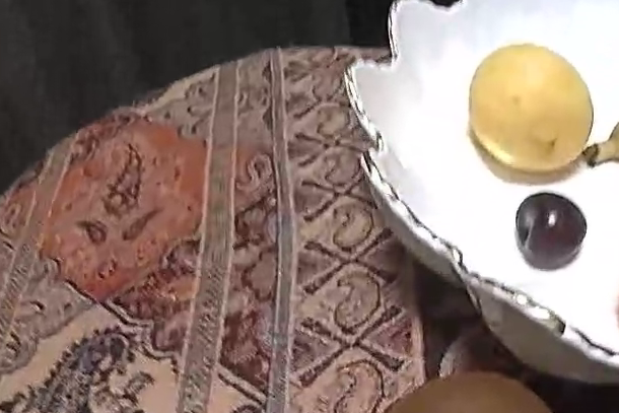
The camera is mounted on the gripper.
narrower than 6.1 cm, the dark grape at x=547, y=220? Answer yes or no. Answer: Yes.
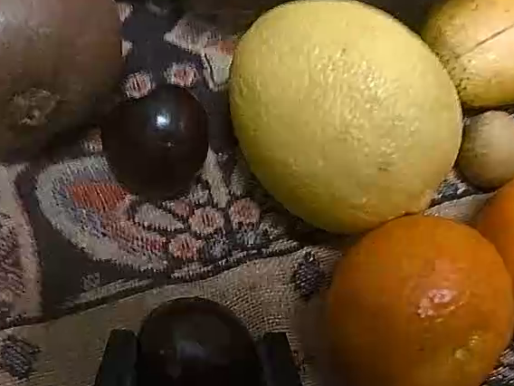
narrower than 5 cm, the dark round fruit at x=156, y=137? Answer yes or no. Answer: Yes.
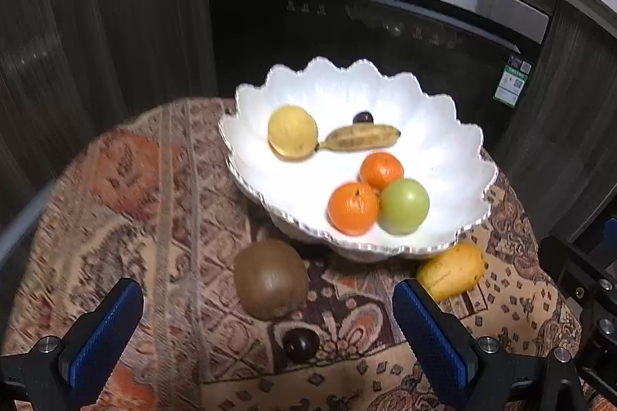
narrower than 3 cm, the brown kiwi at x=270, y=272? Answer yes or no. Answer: No.
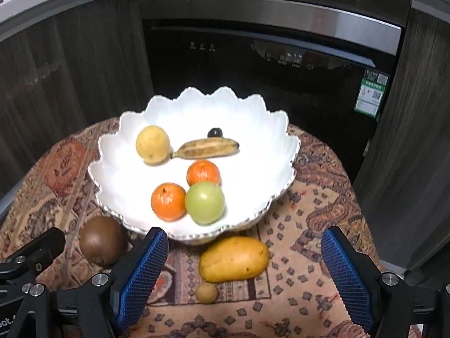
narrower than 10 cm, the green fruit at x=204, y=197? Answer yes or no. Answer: Yes.
